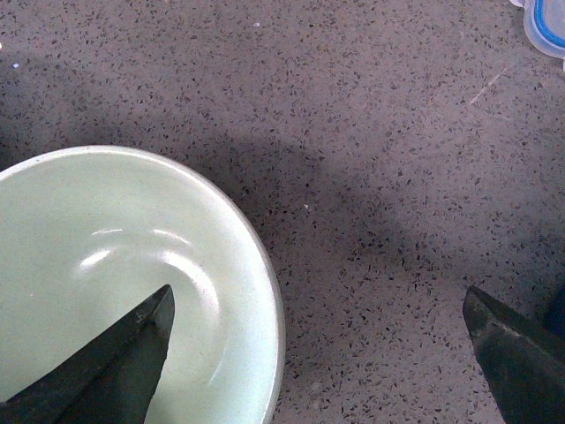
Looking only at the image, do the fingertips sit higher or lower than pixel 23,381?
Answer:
Higher.
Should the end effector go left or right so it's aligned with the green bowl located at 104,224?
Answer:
Left.
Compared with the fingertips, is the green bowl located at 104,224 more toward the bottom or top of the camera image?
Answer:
Top.
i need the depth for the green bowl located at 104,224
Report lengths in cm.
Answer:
16.2 cm.
